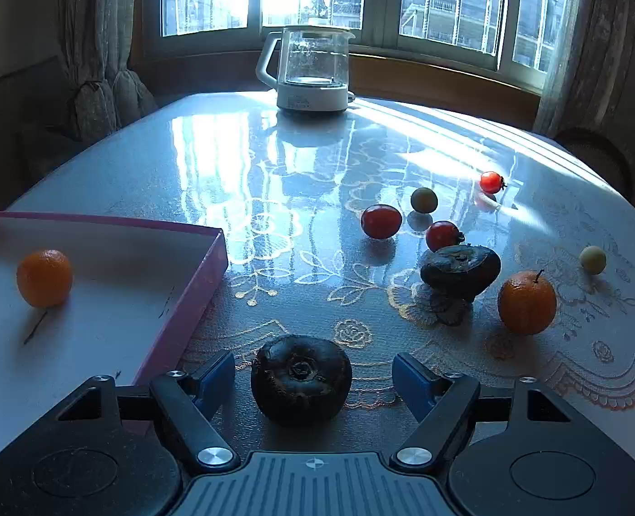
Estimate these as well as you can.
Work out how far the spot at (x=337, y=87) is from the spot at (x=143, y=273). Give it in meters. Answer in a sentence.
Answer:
From the spot at (x=337, y=87) to the spot at (x=143, y=273) it is 0.470 meters.
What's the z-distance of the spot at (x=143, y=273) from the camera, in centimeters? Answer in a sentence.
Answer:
Looking through the camera, the spot at (x=143, y=273) is about 20.1 centimeters away.
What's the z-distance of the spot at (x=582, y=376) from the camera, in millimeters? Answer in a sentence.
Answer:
Along the camera's viewing axis, the spot at (x=582, y=376) is 150 millimeters out.
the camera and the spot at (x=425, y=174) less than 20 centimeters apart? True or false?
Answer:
False
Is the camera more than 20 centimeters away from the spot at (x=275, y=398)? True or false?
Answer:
False
